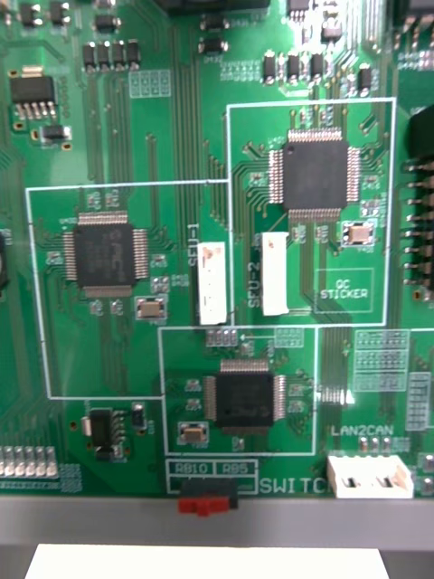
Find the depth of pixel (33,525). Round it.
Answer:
Pixel (33,525) sits about 7 centimetres away.
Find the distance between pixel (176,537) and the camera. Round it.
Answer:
Roughly 7 centimetres.
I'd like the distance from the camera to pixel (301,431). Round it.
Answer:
Depth: 6 centimetres.
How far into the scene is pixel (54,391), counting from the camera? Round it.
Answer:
Maybe 6 centimetres.
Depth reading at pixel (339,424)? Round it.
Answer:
I'd estimate 6 centimetres.
